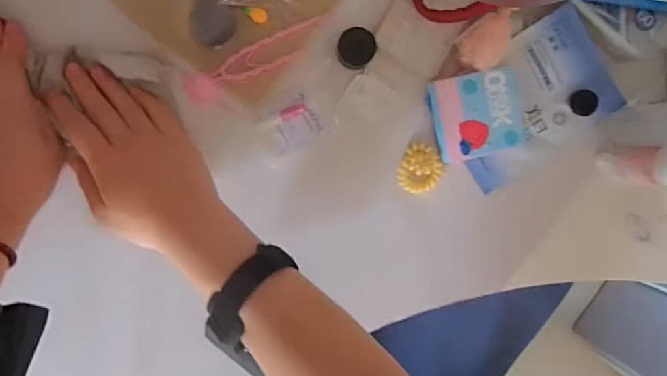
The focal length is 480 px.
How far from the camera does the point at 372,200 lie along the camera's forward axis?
445mm

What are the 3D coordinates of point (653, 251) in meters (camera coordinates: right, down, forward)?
(0.339, 0.068, 0.488)

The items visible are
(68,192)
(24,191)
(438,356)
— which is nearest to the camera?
(24,191)

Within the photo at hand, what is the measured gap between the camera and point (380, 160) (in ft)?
1.466

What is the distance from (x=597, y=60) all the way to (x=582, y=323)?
3.360 ft

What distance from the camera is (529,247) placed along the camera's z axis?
0.480m

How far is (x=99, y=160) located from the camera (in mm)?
399

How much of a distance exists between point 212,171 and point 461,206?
0.230 m

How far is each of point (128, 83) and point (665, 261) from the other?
0.568 m

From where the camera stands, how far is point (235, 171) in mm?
430

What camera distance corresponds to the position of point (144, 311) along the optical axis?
450mm

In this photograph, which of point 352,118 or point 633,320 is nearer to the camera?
point 352,118

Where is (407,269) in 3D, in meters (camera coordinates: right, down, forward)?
(0.070, 0.075, 0.450)

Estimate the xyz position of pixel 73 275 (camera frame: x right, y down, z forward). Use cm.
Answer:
(-22.4, 7.5, 44.6)

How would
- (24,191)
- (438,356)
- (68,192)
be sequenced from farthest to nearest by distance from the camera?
1. (438,356)
2. (68,192)
3. (24,191)

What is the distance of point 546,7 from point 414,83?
0.140 metres

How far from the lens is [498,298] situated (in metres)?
0.965

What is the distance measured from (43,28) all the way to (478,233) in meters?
0.447

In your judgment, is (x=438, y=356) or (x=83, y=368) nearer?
(x=83, y=368)

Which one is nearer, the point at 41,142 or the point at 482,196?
the point at 41,142

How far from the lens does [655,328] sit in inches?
41.63

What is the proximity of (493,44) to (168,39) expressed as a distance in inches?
11.04

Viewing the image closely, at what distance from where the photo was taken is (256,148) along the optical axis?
43.5cm
